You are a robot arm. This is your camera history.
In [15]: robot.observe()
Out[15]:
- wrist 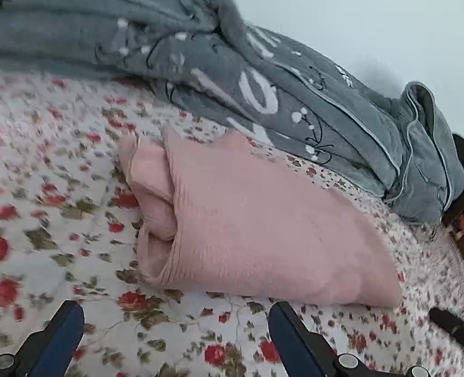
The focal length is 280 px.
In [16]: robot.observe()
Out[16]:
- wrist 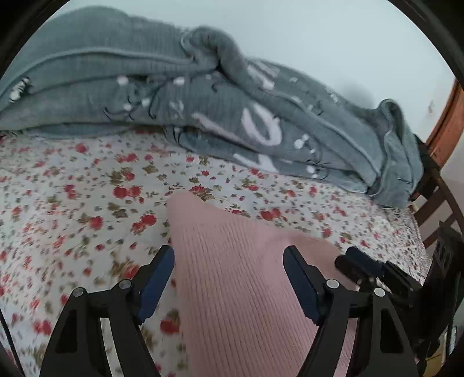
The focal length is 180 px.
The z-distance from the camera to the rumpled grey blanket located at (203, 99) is 9.9 in.
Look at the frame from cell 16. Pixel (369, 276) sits 4.8 in from the camera.
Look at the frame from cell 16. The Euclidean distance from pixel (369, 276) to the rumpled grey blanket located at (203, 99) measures 12.7 in.
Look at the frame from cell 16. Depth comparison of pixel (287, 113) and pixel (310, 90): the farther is pixel (310, 90).
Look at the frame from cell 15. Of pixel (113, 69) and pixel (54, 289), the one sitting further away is pixel (113, 69).
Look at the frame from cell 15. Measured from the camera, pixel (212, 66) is 17.3 in away.
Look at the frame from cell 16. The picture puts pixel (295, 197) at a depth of 13.5 in.
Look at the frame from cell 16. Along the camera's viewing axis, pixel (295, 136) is 13.0 in out.
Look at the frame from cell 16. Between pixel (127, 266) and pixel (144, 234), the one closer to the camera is pixel (127, 266).
